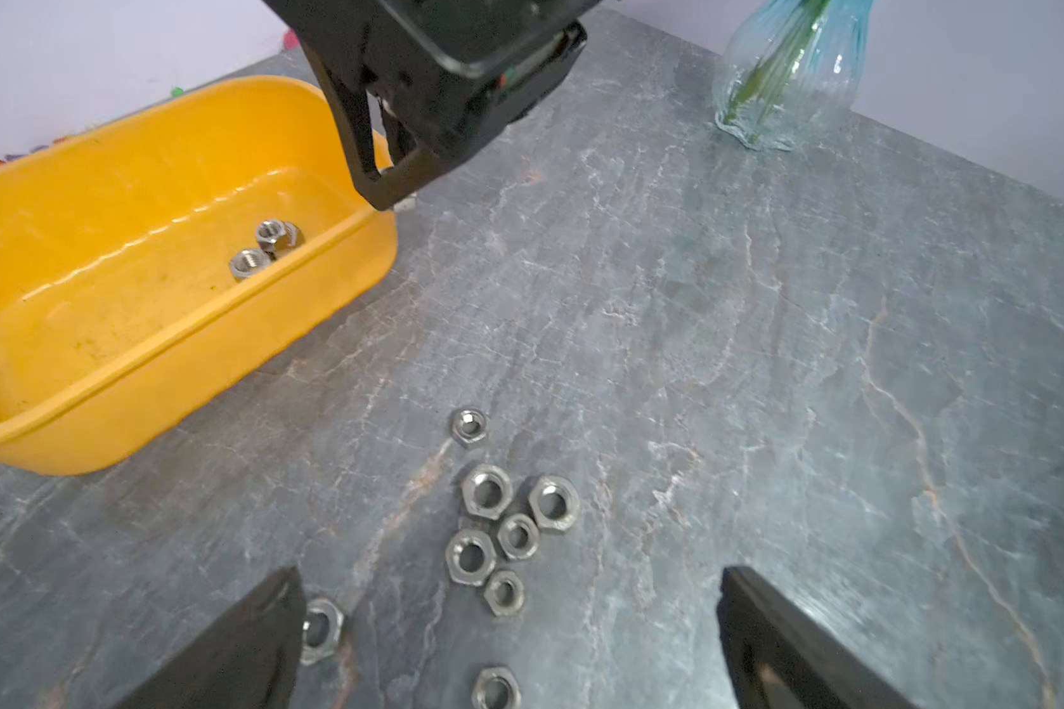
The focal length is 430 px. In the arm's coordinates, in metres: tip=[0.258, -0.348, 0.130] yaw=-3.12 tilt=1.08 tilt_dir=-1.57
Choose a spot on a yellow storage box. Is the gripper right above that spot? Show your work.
Yellow storage box: at (75, 319)
Going straight down, the gripper lands at: (495, 628)
Gap right in the image ≈ -0.257 m
Gap up in the image ≈ 0.148 m
Image right, in the arm's axes = (cos(yaw), sin(yaw)) = (cos(-3.12), sin(-3.12)) = (-1.000, -0.022)
Image up, in the arm's axes = (-sin(yaw), cos(yaw)) = (0.022, -1.000)
Move = gap right × image right + gap up × image up = -0.257 × (-1.000, -0.022) + 0.148 × (0.022, -1.000) = (0.260, -0.142) m
Goal = tip + move = (0.258, -0.348) + (0.260, -0.142) = (0.518, -0.490) m
Distance to move = √(0.260² + (-0.142)²) = 0.296 m
Lined up (within 0.02 m)? 0.296 ≥ 0.02, so no
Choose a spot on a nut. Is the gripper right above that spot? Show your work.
Nut: at (468, 538)
Going straight down, the gripper lands at: (495, 628)
Gap right in the image ≈ -0.013 m
Gap up in the image ≈ 0.032 m
Image right, in the arm's axes = (cos(yaw), sin(yaw)) = (cos(-3.12), sin(-3.12)) = (-1.000, -0.022)
Image up, in the arm's axes = (-sin(yaw), cos(yaw)) = (0.022, -1.000)
Move = gap right × image right + gap up × image up = -0.013 × (-1.000, -0.022) + 0.032 × (0.022, -1.000) = (0.014, -0.032) m
Goal = tip + move = (0.258, -0.348) + (0.014, -0.032) = (0.272, -0.380) m
Distance to move = √(0.014² + (-0.032)²) = 0.035 m
Lined up (within 0.02 m)? 0.035 ≥ 0.02, so no
